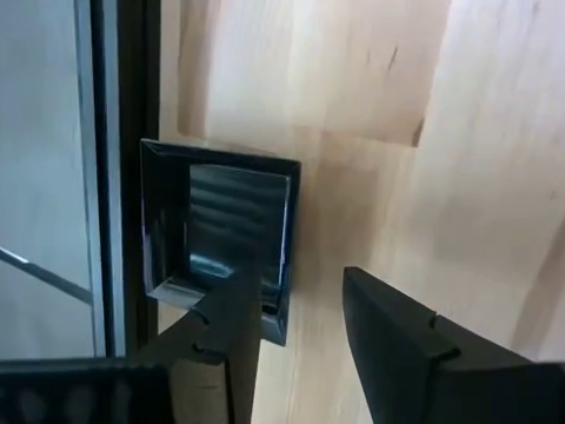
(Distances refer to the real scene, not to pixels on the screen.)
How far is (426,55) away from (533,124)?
0.031 metres

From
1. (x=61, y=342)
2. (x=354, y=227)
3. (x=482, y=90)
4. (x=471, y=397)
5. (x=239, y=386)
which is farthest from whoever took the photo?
(x=61, y=342)

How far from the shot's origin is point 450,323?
72 millimetres

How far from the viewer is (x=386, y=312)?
77 mm

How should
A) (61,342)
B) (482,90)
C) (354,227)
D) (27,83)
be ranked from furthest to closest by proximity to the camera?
(61,342) > (27,83) > (354,227) > (482,90)

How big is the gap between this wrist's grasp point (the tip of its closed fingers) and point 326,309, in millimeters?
26

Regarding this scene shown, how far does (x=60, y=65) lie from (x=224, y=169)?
59.70 inches

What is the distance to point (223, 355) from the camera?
2.37 inches

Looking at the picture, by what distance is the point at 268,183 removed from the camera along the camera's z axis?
12.4cm

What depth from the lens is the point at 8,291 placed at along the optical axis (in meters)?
1.895

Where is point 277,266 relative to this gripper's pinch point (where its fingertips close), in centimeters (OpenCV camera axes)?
(-0.8, -0.2, 2.0)

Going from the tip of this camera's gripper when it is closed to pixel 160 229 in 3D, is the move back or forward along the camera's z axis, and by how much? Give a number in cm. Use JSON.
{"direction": "forward", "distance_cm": 3.0}

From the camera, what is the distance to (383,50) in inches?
4.08

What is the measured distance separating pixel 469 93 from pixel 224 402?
3.56 inches

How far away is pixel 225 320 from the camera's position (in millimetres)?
71

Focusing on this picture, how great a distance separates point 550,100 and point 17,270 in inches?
87.09

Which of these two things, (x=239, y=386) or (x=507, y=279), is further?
(x=507, y=279)

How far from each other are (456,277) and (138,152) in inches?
4.49

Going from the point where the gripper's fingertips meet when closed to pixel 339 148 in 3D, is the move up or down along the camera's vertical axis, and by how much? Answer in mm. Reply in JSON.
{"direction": "up", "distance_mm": 39}

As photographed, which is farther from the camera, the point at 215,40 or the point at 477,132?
the point at 215,40

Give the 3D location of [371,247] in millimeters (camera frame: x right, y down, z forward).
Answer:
(27, 11, 118)

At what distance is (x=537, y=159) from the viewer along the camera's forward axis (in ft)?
0.309

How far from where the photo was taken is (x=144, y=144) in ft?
0.436

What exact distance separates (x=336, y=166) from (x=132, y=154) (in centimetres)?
7.4

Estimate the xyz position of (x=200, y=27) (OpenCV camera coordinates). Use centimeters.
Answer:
(-2.7, -6.2, 12.6)

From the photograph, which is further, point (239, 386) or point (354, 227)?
point (354, 227)

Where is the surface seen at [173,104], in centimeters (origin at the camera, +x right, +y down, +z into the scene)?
(-4.0, -4.0, 13.9)
